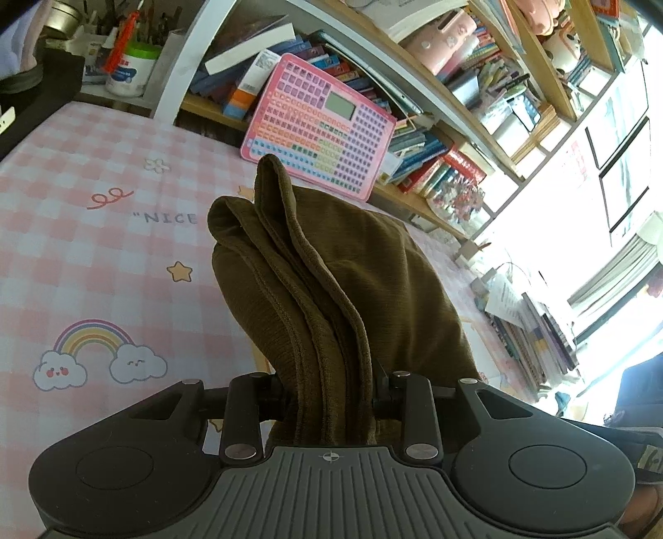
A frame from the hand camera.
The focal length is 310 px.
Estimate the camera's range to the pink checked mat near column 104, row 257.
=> 0.213m
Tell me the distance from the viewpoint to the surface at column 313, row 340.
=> 0.111m
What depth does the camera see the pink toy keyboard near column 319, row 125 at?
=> 0.524m
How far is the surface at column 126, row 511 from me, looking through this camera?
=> 0.035m
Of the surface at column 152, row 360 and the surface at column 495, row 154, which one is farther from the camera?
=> the surface at column 495, row 154
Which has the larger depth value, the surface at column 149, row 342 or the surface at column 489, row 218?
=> the surface at column 489, row 218
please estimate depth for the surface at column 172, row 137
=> 0.398m
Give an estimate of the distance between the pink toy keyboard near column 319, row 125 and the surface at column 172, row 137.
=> 0.268m
